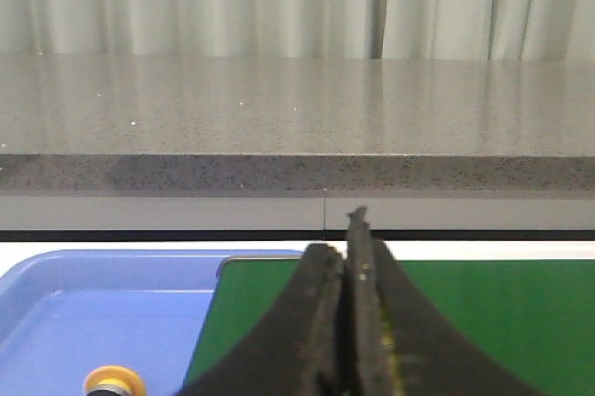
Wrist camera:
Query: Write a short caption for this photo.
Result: A dark gripper reaches over blue and green surfaces in front of a speckled grey-brown counter.
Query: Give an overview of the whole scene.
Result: A blurry dark gripper points forward from the bottom of the view, over a dark green area beside a light-blue tray-like surface. A round orange object with a dark and silvery part sits at the lower left. Behind them is a white strip, then a speckled grey-brown counter or ledge with pale vertical panels or curtains at the very top.
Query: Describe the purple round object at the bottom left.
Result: It's orange, not purple.
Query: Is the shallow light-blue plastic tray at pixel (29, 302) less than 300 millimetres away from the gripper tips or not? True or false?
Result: False
